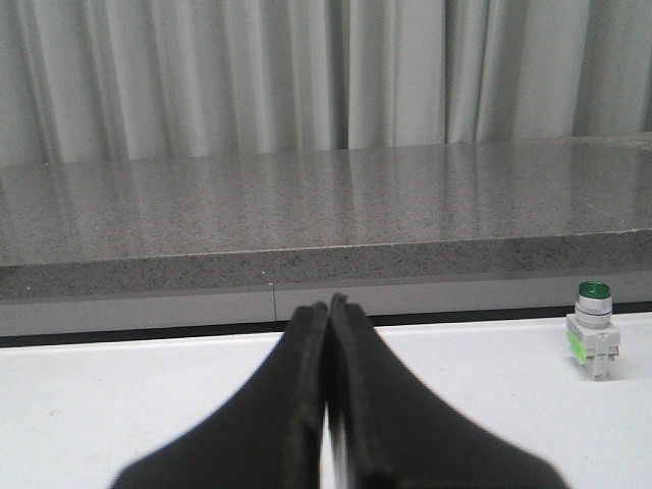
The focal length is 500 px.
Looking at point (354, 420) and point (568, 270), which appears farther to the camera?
point (568, 270)

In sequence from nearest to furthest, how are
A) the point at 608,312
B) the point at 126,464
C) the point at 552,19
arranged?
the point at 126,464 → the point at 608,312 → the point at 552,19

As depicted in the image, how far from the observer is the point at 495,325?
21.15 inches

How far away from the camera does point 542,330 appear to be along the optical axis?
20.44 inches

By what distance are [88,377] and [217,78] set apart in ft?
2.40

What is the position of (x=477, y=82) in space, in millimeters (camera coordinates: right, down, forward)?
(318, -296, 1061)

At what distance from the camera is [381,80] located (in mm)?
1085

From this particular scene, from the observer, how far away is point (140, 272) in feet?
1.74

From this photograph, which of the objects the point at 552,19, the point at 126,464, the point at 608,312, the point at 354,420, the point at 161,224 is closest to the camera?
the point at 354,420

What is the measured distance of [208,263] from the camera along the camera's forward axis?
1.733ft

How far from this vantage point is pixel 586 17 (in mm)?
1034

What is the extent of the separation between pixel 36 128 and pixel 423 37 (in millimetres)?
860

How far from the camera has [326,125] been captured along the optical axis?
108.9cm

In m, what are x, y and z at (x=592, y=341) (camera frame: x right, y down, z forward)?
(0.224, 0.101, 0.425)

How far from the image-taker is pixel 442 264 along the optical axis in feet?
1.73

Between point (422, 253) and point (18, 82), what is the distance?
0.98 metres

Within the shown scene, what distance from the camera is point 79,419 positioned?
43.5 centimetres

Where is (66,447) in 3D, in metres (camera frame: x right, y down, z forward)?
(-0.208, 0.181, 0.403)

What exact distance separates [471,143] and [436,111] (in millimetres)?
100

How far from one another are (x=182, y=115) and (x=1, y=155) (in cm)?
40.3

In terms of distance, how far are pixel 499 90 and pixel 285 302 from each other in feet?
2.53

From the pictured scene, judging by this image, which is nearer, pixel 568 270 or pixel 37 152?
pixel 568 270

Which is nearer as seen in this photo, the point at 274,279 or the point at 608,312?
the point at 608,312
